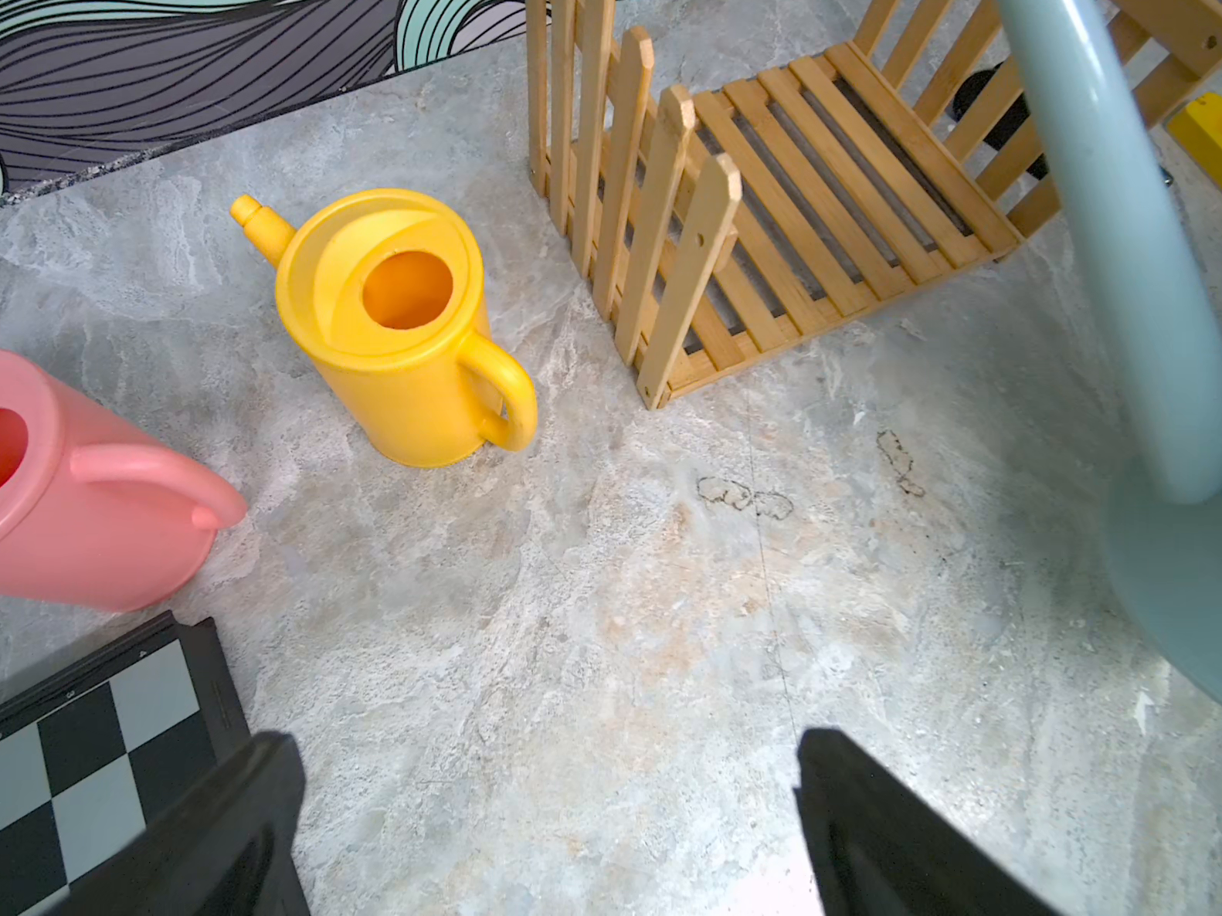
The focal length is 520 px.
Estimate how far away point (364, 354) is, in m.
0.224
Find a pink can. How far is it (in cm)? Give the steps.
Position in the image: (14, 487)
Edge pixels: (15, 596), (45, 372)
Span in the image = √((45 - 15)² + (596 - 372)²) = 226 px
True span ≈ 9.5 cm
Distance = focal length × true span / span in the image = 520 × 9.5 / 226 = 21.9 cm
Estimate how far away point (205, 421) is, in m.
0.341
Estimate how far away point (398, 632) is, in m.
0.297
